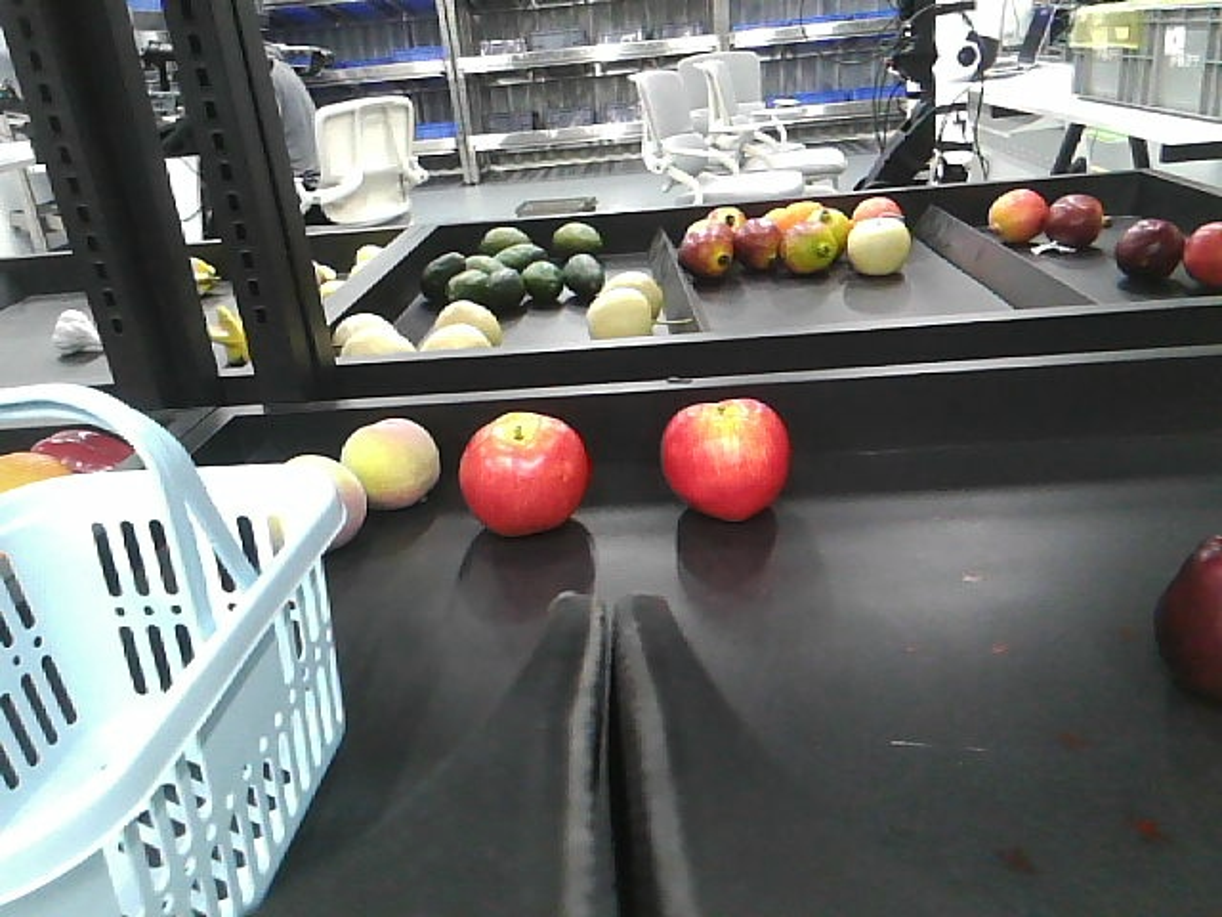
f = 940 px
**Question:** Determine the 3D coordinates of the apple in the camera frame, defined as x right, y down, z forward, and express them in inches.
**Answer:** (3.5, 0.6, 27.2)

